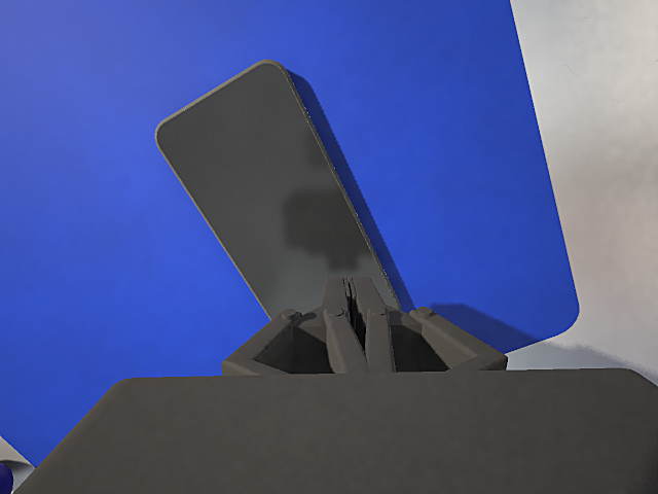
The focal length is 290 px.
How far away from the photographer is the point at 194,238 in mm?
162

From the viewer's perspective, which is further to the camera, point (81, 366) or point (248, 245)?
point (81, 366)

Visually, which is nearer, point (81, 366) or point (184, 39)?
point (184, 39)

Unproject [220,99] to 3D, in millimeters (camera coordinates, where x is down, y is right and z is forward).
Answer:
(-67, -49, 132)

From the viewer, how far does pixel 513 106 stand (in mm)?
139

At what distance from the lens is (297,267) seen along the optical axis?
0.518ft

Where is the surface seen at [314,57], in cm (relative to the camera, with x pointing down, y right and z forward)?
(-8.7, -0.7, 13.4)

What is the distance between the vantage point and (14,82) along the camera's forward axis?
0.138m

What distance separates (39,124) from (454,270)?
0.751 feet

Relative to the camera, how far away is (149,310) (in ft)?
0.579

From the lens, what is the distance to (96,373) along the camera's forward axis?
0.192 m

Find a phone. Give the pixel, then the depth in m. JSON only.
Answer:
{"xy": [269, 189], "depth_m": 0.145}

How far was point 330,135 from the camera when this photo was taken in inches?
5.68

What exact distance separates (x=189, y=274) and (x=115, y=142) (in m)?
0.077

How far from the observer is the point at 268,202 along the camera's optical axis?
0.481ft

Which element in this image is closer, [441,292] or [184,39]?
[184,39]

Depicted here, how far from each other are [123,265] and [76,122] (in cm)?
7.6

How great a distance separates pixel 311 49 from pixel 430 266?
0.125 meters
